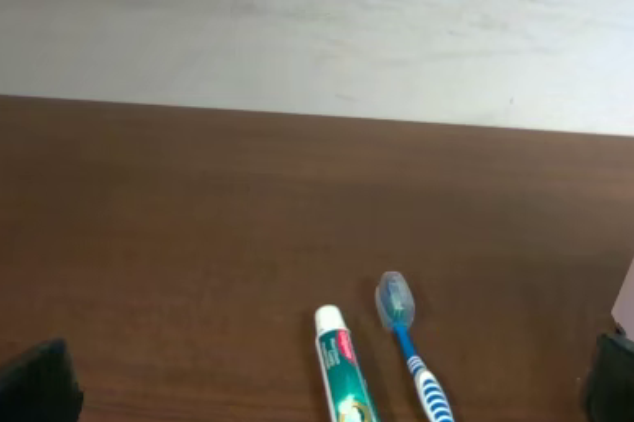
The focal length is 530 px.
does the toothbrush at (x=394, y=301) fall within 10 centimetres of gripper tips no
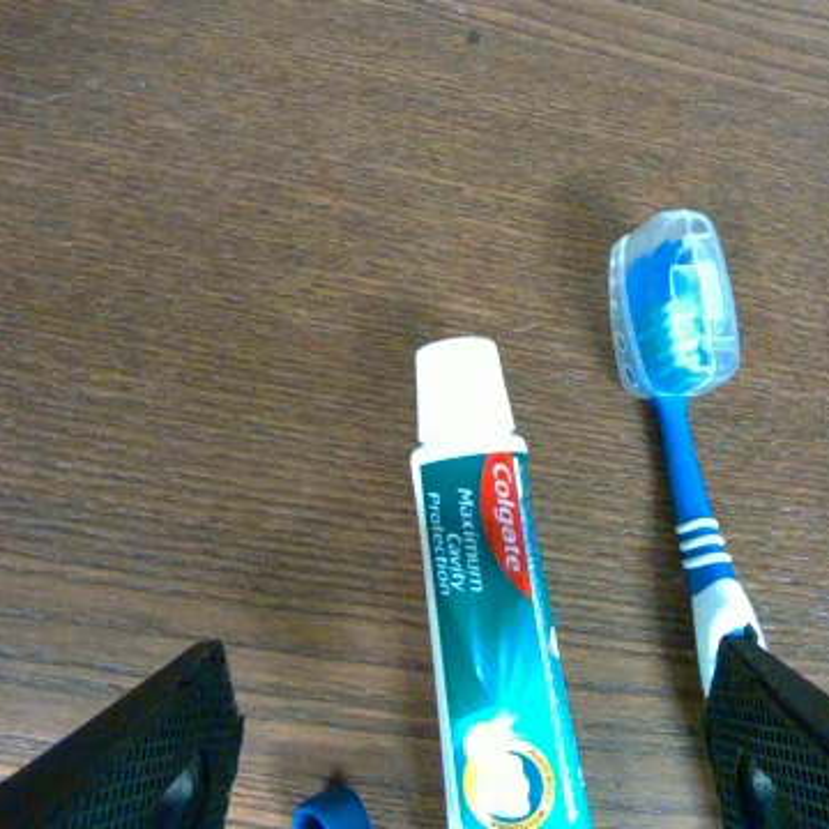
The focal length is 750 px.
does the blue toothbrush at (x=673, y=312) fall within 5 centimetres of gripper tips no
